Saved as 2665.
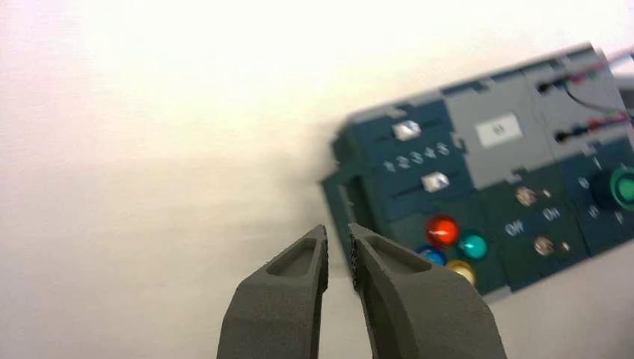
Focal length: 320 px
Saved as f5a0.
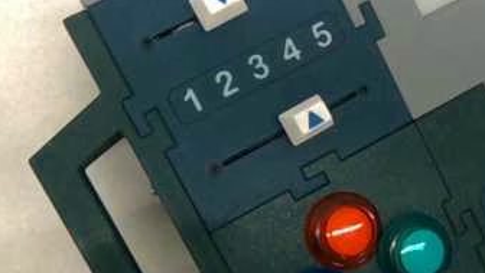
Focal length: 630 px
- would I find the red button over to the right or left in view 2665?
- right
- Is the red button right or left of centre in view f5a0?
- right
